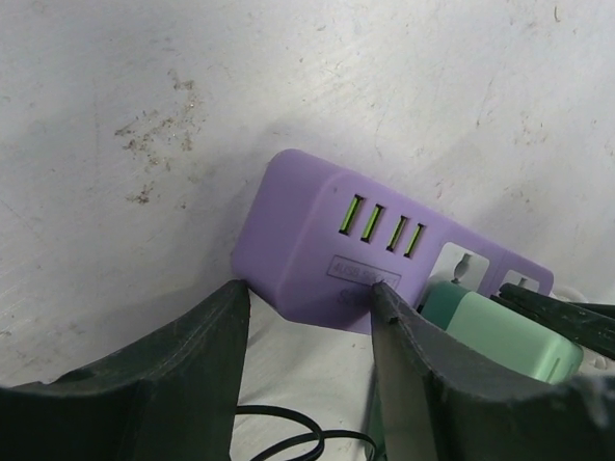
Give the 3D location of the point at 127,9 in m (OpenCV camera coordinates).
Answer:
(-0.045, -0.055, 0.114)

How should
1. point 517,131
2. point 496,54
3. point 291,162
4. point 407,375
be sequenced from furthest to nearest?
point 517,131
point 496,54
point 291,162
point 407,375

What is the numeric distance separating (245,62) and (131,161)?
44 millimetres

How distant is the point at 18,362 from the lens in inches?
4.95

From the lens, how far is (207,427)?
0.099m

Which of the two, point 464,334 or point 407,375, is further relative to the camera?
point 464,334

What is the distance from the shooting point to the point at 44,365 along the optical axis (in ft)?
0.426

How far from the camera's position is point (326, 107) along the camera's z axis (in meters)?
0.154

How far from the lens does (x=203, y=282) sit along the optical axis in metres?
0.149

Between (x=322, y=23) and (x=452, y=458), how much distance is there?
0.426 ft

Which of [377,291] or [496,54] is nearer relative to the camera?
[377,291]

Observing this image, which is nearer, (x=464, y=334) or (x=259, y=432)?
(x=464, y=334)

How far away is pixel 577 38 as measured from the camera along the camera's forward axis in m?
0.219

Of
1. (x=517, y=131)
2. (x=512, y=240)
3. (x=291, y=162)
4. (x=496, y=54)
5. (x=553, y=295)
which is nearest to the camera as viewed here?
(x=291, y=162)

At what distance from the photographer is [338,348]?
19.4 centimetres

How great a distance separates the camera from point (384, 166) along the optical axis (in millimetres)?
177

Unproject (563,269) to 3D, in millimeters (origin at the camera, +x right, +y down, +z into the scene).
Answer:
(169, 26, 287)

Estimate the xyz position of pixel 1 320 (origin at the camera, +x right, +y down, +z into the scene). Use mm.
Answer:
(-81, 24, 120)

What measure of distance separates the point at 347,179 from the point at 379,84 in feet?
0.163

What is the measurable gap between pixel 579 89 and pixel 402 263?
16.3 centimetres

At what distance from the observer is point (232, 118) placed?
13.7 centimetres

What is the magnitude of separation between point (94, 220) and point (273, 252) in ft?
0.166

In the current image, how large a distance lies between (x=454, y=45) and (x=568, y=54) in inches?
3.33
